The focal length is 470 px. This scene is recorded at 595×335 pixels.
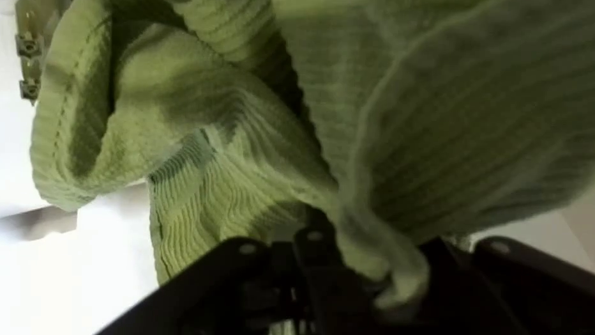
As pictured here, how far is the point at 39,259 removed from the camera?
0.512 m

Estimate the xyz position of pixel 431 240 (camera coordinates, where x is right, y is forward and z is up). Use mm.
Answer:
(35, 126, -19)

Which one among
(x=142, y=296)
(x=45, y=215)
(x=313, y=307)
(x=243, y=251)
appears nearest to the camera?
(x=313, y=307)

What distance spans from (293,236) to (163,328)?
0.178 feet

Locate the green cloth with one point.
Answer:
(256, 101)

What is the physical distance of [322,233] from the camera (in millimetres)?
129

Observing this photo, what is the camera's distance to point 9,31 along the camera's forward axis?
1.054 feet

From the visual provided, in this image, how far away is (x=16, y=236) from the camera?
523mm

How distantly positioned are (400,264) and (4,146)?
0.432m

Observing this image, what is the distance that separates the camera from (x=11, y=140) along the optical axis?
0.414 metres

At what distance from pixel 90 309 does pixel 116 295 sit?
0.099 feet

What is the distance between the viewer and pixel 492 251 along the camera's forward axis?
4.80 inches

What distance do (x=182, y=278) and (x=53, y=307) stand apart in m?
0.466

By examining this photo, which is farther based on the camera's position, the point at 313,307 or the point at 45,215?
the point at 45,215

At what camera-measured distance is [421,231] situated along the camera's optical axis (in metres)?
0.128

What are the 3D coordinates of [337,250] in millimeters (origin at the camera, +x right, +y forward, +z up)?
(10, 120, -21)

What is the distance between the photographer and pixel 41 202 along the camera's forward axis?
1.677ft

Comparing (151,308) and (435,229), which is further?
(435,229)
